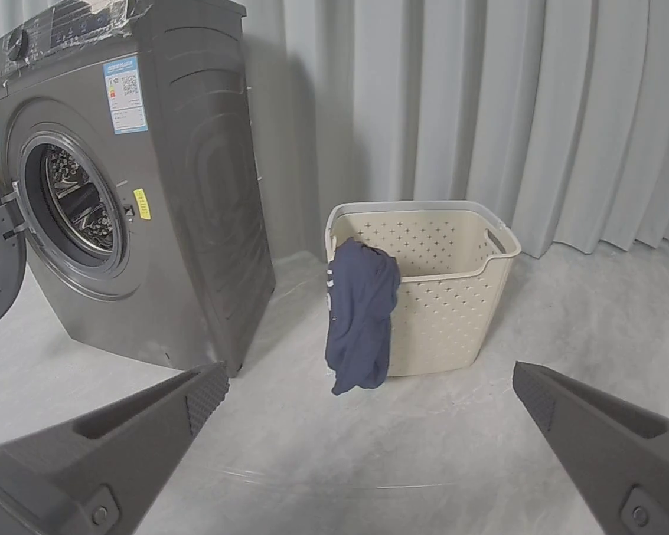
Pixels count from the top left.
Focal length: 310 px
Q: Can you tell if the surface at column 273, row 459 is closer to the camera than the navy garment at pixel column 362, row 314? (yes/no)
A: No.
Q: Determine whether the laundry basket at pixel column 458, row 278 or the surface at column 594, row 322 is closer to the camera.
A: The laundry basket at pixel column 458, row 278.
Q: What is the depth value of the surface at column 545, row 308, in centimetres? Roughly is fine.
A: 85 cm.
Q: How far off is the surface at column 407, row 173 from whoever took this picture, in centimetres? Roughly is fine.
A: 93 cm.
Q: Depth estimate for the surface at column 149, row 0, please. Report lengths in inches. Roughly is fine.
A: 12 in.
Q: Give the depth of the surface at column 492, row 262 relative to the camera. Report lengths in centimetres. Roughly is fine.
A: 52 cm.
